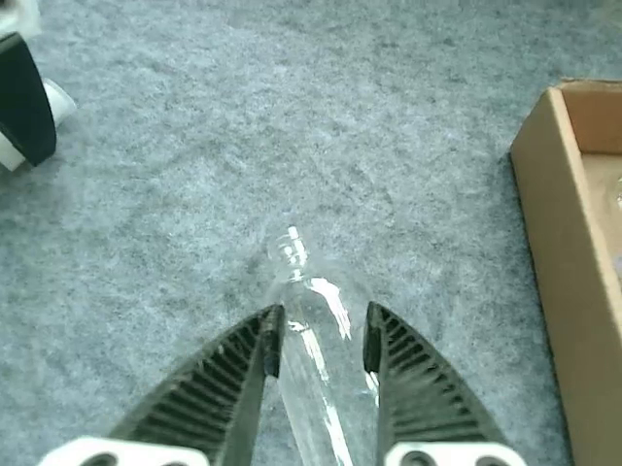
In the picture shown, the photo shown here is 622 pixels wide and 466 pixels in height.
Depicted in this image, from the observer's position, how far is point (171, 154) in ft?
0.67

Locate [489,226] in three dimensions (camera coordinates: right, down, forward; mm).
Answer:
(74, -3, 196)

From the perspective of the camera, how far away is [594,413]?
14.4cm

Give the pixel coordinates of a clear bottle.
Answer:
(308, 359)

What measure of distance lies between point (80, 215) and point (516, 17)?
0.26 m

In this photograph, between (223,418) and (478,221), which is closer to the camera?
(223,418)

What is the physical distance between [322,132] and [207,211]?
67mm

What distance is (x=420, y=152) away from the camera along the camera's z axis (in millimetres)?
211

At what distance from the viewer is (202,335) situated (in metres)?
0.17

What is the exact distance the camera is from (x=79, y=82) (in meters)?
0.22

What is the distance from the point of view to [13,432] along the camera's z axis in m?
0.15

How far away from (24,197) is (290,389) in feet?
0.46

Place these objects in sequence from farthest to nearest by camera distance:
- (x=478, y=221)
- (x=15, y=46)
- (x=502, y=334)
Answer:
(x=478, y=221) > (x=502, y=334) > (x=15, y=46)

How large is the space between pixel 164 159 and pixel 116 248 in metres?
0.05

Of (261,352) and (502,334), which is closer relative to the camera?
(261,352)

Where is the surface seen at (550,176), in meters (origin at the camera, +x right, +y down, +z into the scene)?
(0.090, -0.023, 0.174)

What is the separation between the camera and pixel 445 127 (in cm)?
21.8

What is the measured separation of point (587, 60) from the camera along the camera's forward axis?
0.24m
